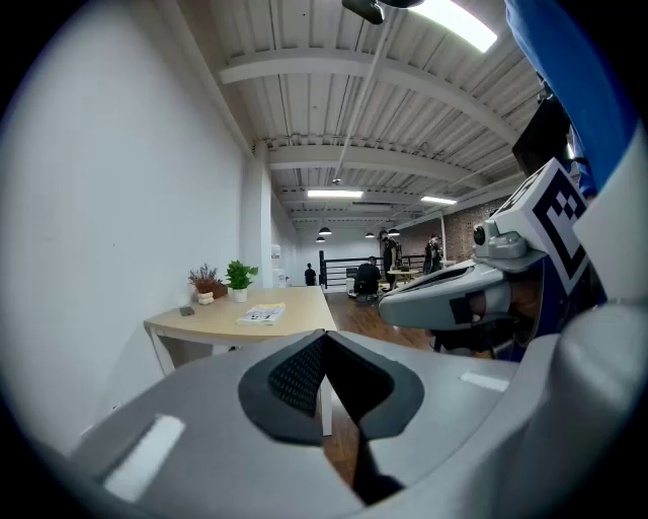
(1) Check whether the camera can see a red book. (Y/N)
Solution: N
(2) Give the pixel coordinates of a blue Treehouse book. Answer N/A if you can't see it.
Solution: N/A
